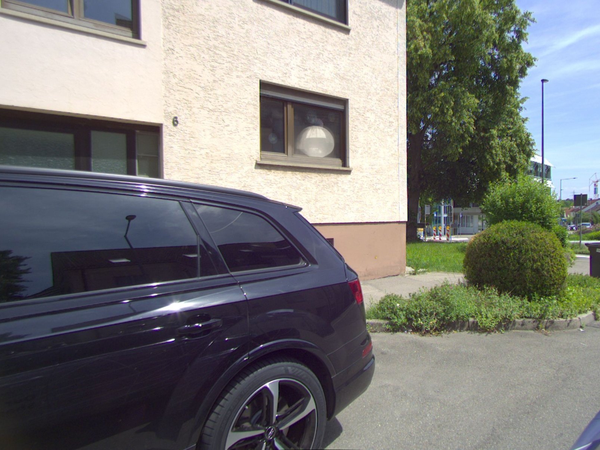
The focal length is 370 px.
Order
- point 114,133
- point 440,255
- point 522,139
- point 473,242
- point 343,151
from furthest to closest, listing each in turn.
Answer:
point 522,139
point 440,255
point 343,151
point 473,242
point 114,133

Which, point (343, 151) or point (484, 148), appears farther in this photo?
point (484, 148)

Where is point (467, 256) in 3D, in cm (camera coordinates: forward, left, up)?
(638, -294, -53)

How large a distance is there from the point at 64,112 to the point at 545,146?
989 inches

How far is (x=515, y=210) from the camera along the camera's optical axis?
12032 millimetres

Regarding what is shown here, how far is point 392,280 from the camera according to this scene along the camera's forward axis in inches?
304

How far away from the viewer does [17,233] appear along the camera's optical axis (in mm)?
1530

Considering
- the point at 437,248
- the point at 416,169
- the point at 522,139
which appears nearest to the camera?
the point at 437,248

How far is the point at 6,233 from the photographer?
1.54 metres

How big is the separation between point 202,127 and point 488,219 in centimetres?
1050

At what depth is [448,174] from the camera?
17426mm

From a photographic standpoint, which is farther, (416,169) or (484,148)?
(416,169)

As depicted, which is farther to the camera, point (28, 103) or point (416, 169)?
point (416, 169)

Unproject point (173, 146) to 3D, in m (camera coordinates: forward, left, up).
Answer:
(5.66, 1.88, 1.13)

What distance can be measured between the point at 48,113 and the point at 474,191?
1870 cm

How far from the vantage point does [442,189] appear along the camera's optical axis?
62.1 ft

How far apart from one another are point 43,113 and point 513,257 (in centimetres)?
683

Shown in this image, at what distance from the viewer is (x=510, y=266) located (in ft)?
18.2

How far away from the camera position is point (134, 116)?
17.6 ft

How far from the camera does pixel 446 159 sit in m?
17.2

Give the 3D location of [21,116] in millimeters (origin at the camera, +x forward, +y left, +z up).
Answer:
(4803, 3462, 1305)

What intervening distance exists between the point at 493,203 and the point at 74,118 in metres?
12.5

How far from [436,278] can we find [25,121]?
7.65m
